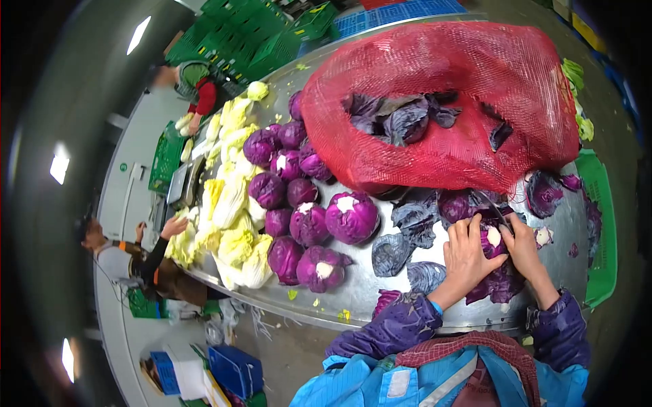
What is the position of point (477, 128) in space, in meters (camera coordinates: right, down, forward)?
(0.337, -0.183, 0.374)

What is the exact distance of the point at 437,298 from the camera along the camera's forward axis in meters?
0.298

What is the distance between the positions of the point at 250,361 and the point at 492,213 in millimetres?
1908

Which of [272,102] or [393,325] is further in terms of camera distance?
[272,102]

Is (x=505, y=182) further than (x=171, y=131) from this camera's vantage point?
No

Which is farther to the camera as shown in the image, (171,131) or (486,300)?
(171,131)

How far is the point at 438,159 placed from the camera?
348mm

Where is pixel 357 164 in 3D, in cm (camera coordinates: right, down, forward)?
(5.2, -8.9, 42.5)

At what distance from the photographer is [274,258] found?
51.2 centimetres

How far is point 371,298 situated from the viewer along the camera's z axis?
1.529ft

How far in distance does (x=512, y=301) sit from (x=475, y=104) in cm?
50.6

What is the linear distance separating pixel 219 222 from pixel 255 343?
4.820ft

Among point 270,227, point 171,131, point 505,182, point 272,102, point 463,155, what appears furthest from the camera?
point 171,131

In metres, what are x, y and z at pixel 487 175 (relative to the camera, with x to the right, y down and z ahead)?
(0.299, -0.063, 0.321)

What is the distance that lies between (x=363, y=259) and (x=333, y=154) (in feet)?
0.871

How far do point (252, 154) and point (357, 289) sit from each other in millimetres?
483

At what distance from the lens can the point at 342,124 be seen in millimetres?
422

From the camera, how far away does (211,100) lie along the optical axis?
3.490ft

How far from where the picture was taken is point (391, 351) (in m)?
0.264

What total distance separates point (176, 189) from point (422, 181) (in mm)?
1343

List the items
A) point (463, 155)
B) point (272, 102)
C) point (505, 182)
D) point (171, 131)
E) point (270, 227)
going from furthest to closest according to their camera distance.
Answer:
point (171, 131) > point (272, 102) > point (270, 227) > point (463, 155) > point (505, 182)

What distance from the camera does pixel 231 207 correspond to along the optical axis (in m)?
0.576

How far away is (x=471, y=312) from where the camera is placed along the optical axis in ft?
1.111
